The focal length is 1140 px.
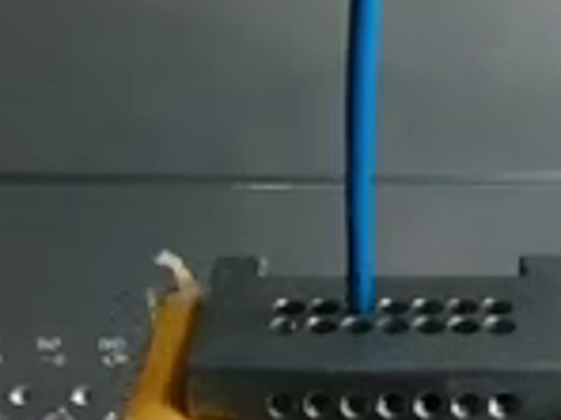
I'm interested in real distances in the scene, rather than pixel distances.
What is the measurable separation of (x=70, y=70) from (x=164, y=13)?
0.034 m

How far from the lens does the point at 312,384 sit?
11.1cm

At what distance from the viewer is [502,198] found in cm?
33.5

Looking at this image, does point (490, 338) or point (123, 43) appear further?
point (123, 43)

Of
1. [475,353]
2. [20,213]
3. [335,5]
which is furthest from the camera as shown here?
[20,213]

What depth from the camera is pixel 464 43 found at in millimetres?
325

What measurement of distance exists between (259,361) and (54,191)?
25.1cm

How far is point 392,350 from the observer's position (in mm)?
112

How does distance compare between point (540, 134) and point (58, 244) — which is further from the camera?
point (58, 244)

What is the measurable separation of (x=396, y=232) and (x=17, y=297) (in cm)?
12.0

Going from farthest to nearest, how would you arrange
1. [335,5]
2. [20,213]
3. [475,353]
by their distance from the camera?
[20,213] > [335,5] > [475,353]

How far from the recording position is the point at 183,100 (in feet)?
1.119

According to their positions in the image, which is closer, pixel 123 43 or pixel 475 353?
pixel 475 353

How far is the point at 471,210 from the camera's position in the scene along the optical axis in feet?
1.106

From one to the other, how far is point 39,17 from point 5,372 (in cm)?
11.4

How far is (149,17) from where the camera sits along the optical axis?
33.6 cm

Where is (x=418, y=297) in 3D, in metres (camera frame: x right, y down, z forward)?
(0.015, 0.009, 0.120)

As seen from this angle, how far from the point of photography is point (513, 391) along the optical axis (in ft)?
0.361

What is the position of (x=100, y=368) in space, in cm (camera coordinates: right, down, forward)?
(-5.6, 5.0, 36.7)

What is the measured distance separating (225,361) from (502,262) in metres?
0.238

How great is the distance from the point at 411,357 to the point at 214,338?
0.020 m

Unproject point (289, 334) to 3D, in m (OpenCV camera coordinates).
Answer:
(0.001, 0.013, 0.116)

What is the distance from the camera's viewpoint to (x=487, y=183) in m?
0.335
